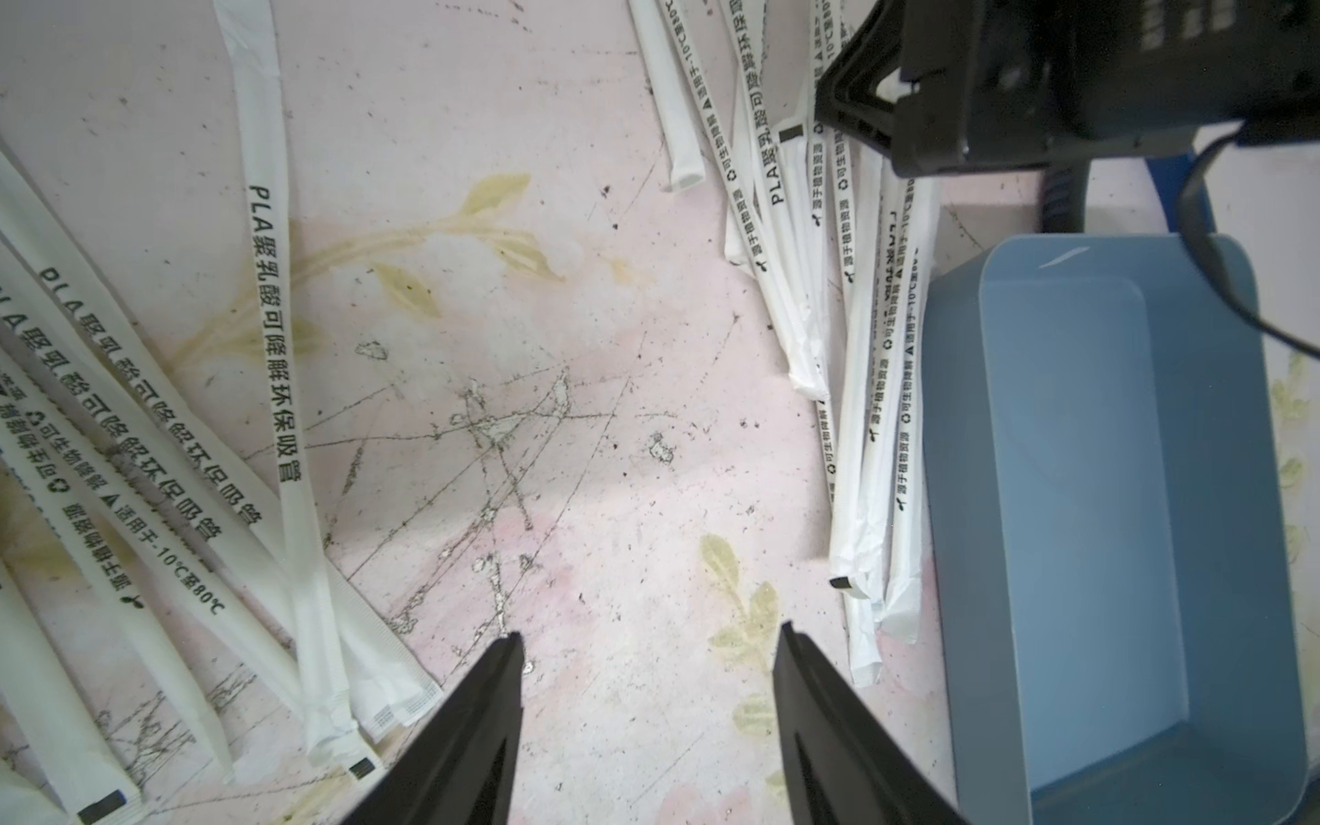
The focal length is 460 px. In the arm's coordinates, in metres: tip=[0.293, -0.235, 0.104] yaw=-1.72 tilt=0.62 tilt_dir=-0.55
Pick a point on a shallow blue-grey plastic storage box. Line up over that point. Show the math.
Shallow blue-grey plastic storage box: at (1107, 520)
Spot straight below the gripper: (592, 563)
Offset right in the picture ≈ 0.277 m
Offset up in the picture ≈ 0.004 m
Picture right, in the arm's axes = (cos(yaw), sin(yaw)) = (cos(-1.72), sin(-1.72)) = (-0.149, -0.989)
Picture up, in the arm's axes = (-sin(yaw), cos(yaw)) = (0.989, -0.149)
Move = offset right · picture right + offset up · picture up = 0.277 · (-0.149, -0.989) + 0.004 · (0.989, -0.149) = (-0.037, -0.275) m
Goal = tip + move = (0.293, -0.235) + (-0.037, -0.275) = (0.256, -0.510) m
Distance to move = √((-0.037)² + (-0.275)²) = 0.277 m
Lined up before the move (within 0.02 m)? 0.277 ≥ 0.02, so no
